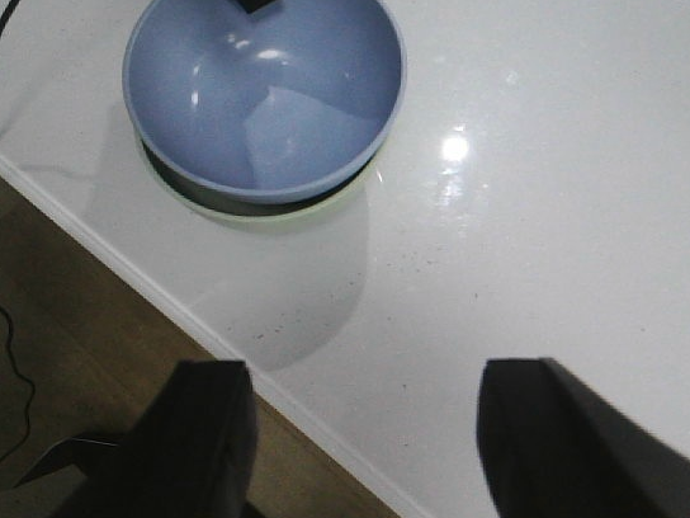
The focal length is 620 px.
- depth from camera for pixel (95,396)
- 103 centimetres
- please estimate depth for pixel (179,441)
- 8 centimetres
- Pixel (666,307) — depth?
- 34 centimetres
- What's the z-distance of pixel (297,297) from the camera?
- 35 centimetres
